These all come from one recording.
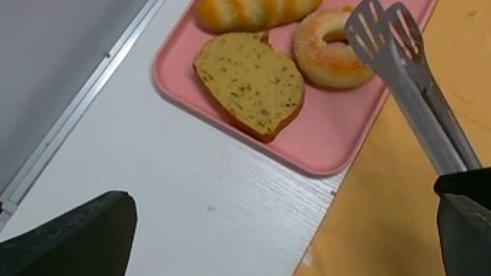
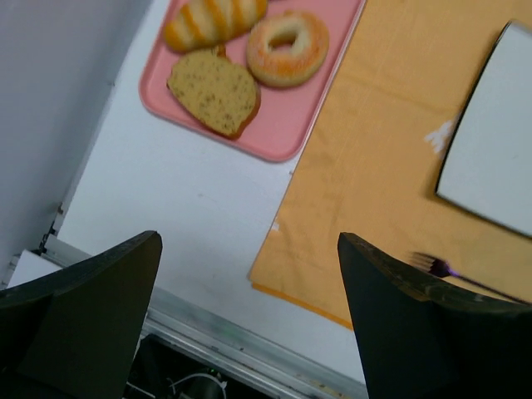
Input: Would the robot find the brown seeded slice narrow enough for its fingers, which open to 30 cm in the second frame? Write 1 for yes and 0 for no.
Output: 1
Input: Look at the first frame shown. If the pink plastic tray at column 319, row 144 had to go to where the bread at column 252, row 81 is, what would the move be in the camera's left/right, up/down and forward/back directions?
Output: left: 6.5 cm, up: 6.1 cm, back: 1.5 cm
